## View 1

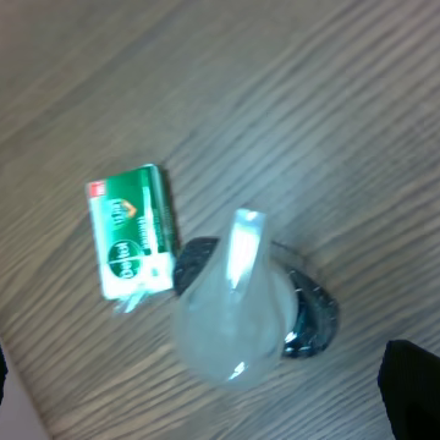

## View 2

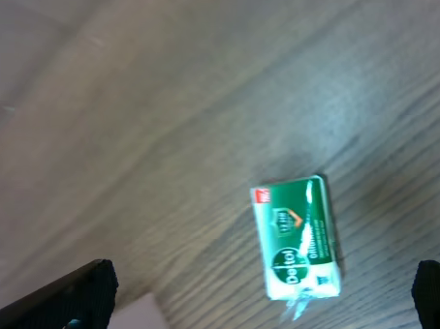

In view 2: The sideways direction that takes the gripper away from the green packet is left.
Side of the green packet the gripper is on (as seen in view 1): right
